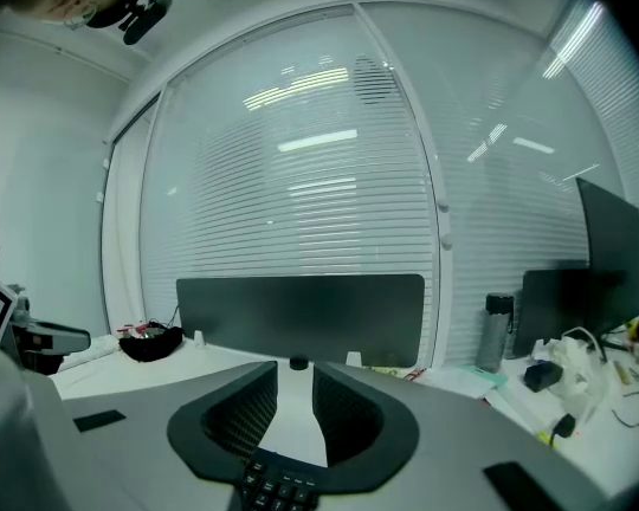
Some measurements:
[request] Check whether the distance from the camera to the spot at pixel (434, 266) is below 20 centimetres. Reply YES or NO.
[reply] NO
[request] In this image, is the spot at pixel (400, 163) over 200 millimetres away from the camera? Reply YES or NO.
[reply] YES
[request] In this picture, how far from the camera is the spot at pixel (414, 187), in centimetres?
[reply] 43 centimetres
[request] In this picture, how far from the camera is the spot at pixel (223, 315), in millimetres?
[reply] 489 millimetres
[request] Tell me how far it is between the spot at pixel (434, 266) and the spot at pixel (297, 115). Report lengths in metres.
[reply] 0.60 metres
